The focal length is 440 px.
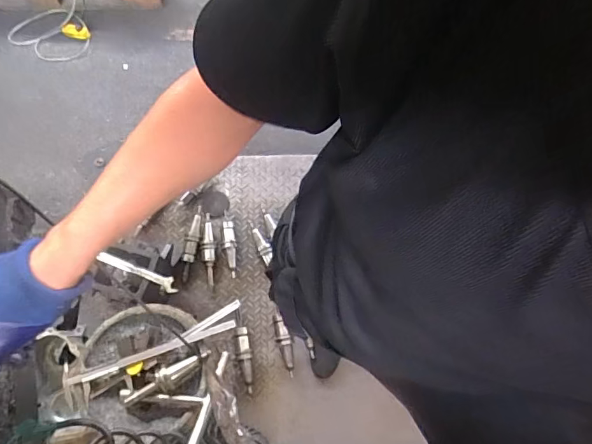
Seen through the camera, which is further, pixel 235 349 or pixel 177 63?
pixel 177 63

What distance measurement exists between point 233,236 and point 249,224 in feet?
0.217

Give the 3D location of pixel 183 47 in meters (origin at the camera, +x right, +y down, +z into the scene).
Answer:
(-0.505, -0.785, 1.962)

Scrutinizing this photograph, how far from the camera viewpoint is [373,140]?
0.255 metres

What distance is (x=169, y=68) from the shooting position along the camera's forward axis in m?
1.958

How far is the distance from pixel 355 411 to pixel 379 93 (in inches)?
48.73

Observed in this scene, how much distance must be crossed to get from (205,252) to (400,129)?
1.201 meters

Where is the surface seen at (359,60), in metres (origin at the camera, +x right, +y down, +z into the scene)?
(0.033, -0.083, 0.226)

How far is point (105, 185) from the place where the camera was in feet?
1.280

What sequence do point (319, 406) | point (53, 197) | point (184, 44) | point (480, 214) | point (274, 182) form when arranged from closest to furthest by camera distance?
point (480, 214) → point (319, 406) → point (274, 182) → point (53, 197) → point (184, 44)

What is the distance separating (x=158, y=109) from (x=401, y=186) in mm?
251

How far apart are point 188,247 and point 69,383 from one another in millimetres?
524

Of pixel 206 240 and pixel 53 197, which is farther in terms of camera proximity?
pixel 53 197

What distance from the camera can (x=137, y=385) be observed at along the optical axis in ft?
3.166

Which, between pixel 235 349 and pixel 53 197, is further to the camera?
pixel 53 197

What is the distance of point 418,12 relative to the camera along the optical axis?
0.200 meters

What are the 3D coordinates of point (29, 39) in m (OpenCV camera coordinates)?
(-1.164, -0.797, 1.908)

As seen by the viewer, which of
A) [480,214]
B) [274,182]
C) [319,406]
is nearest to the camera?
[480,214]

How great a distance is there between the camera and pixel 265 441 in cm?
118.1

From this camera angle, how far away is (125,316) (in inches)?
39.93

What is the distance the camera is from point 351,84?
0.237 m

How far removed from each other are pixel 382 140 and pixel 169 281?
1.024m

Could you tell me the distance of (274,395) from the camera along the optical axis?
127.9 cm
